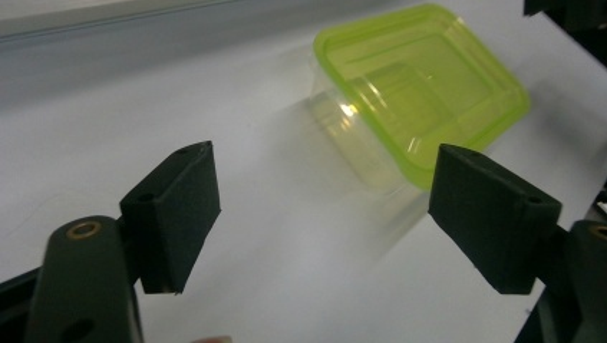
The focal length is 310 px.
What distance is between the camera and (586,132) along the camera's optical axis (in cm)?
33.3

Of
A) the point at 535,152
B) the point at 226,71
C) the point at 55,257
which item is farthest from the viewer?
the point at 535,152

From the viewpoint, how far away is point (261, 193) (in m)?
0.178

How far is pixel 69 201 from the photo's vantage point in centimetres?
14.4

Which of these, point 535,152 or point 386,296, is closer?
point 386,296

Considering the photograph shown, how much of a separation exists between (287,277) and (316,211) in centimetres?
4.2

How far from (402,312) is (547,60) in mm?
386

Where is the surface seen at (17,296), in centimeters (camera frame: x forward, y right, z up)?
(6.1, -5.6, -2.5)

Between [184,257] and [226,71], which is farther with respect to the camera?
[226,71]

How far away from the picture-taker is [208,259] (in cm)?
15.2

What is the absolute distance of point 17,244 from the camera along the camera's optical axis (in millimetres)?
130

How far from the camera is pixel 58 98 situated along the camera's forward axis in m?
0.164

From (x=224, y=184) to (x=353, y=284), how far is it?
0.296 feet

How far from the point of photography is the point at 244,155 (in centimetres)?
18.5

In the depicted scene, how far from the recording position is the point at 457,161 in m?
0.094

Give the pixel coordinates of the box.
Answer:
(422, 92)

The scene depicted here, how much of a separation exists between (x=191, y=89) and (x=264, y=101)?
47mm

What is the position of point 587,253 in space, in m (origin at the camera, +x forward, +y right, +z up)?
(0.064, 0.059, -0.017)
